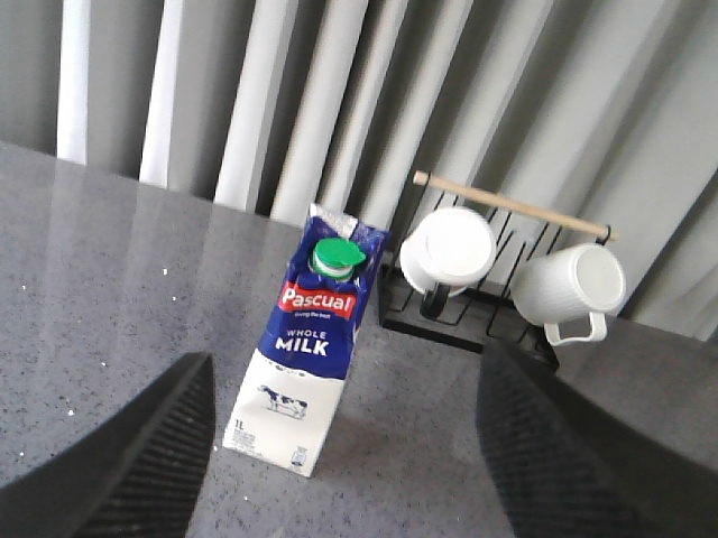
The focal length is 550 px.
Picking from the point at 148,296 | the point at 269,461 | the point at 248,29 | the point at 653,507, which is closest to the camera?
the point at 653,507

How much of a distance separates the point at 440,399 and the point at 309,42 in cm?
47.7

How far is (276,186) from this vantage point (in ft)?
2.68

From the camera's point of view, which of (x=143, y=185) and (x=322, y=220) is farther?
(x=143, y=185)

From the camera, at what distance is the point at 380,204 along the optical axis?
0.79m

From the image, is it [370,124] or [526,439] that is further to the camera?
[370,124]

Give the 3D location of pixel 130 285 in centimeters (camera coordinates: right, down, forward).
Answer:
(-24.1, 4.3, 58.2)

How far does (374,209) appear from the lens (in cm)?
80.0

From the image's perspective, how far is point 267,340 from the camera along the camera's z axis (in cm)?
37.8

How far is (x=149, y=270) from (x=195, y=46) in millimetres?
295

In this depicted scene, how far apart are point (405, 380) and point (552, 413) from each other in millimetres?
514

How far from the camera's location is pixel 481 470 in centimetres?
51.1

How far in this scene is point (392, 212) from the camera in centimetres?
80.1

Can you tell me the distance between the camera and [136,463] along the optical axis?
75mm

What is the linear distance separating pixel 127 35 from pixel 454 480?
25.82 inches

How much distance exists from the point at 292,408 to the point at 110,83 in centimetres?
54.5

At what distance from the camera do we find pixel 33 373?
45.4cm

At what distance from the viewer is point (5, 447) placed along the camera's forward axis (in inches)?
15.45

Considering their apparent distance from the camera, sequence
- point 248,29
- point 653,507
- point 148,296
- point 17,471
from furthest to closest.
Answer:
point 248,29
point 148,296
point 17,471
point 653,507

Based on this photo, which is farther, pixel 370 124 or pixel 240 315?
pixel 370 124

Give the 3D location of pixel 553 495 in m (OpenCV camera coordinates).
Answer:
(0.029, 0.038, 0.083)

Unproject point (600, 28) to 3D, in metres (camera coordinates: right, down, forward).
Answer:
(0.287, -0.257, 0.661)

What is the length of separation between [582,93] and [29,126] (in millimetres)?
765
